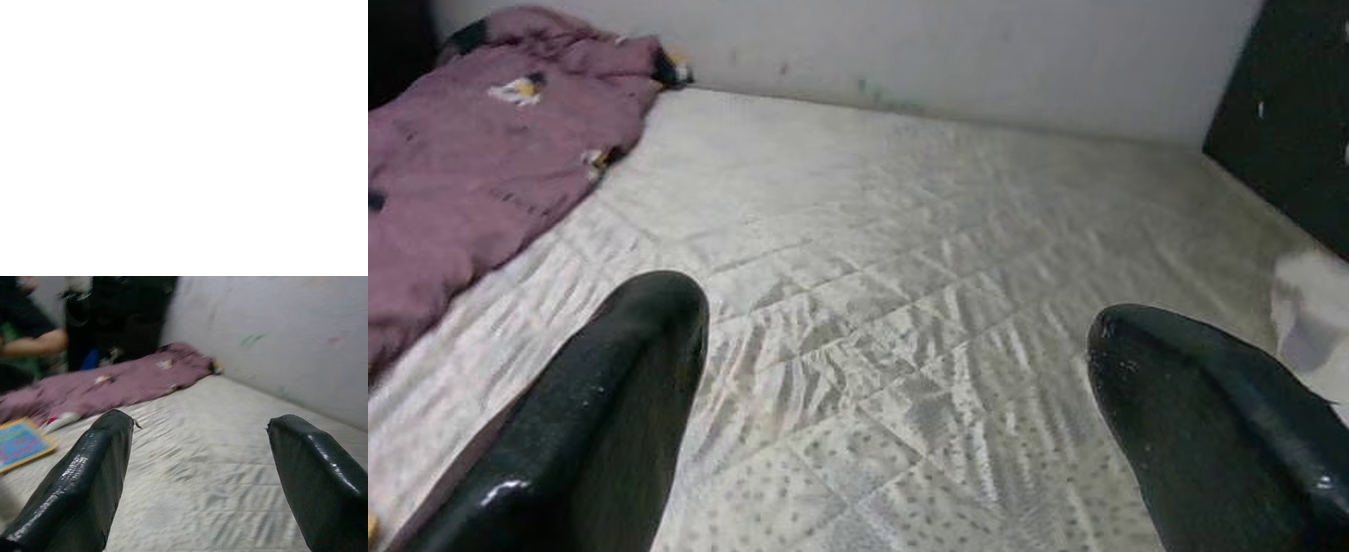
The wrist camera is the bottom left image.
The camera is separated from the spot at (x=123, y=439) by 3.4 inches.
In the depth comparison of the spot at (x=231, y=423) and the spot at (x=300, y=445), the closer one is the spot at (x=300, y=445).
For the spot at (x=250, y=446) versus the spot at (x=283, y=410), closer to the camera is the spot at (x=250, y=446).
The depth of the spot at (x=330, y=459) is 2.6 inches.
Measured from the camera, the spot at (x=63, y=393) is 35.8 inches away.
